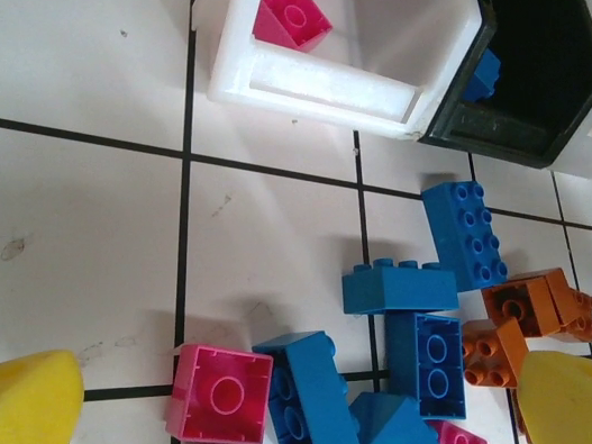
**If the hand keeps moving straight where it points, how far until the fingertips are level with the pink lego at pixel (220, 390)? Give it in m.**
~0.048 m.

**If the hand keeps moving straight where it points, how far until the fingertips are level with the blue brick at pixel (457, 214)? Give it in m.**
~0.162 m.

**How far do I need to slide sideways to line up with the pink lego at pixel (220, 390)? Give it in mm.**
Left by 28 mm.

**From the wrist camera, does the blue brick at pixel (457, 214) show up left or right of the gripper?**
Right.

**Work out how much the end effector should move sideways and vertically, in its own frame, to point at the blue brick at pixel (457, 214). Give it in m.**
Right by 0.094 m, down by 0.044 m.

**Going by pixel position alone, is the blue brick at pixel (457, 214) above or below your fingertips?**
Above.

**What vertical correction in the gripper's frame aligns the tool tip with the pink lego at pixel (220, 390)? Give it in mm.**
Down by 60 mm.

